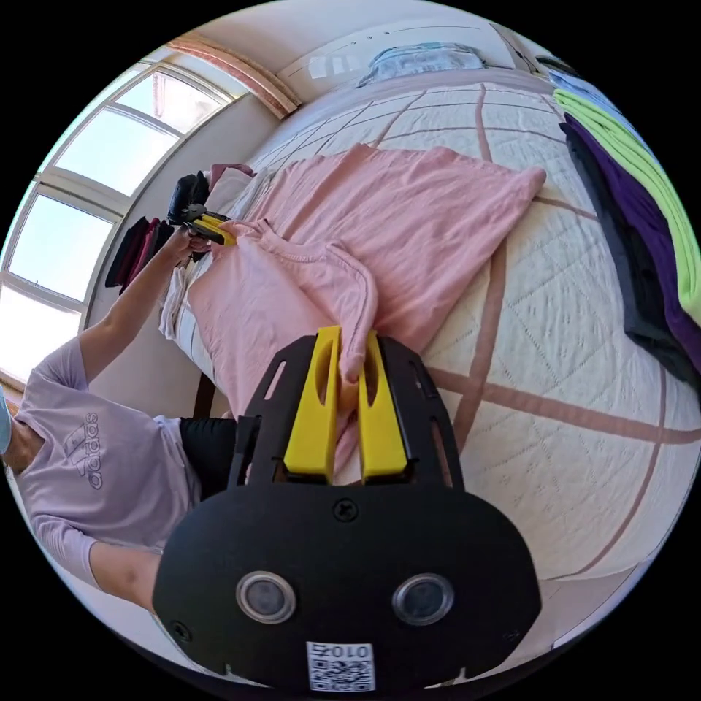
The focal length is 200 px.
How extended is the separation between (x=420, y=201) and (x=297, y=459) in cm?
23.3

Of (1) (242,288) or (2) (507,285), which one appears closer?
(2) (507,285)

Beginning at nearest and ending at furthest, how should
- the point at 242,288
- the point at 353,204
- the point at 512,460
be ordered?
the point at 512,460 < the point at 353,204 < the point at 242,288

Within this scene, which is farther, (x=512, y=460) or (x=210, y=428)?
(x=210, y=428)

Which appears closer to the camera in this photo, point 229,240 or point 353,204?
point 353,204

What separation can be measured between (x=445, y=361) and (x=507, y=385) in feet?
0.14

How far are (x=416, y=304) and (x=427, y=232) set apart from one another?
7.4cm

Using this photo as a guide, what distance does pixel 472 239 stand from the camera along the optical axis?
0.421 ft

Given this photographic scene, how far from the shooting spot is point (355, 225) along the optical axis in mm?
196

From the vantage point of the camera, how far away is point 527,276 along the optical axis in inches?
4.18

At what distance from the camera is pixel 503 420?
0.10 metres

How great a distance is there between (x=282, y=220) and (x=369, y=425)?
1.162 feet

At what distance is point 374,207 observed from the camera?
0.19 meters

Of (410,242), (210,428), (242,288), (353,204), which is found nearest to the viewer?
(410,242)

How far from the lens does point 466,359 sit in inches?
4.76

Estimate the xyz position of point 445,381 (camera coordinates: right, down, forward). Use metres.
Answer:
(0.062, 0.015, 0.126)

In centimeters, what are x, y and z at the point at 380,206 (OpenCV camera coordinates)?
(3.2, -16.6, 18.6)

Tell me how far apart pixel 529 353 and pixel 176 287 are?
84.8 cm

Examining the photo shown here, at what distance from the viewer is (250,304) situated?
0.24 metres

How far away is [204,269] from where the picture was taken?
466mm

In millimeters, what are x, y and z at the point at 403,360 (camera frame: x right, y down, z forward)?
(25, 1, 96)

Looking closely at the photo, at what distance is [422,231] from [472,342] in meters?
0.11

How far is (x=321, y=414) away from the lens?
0.244 ft
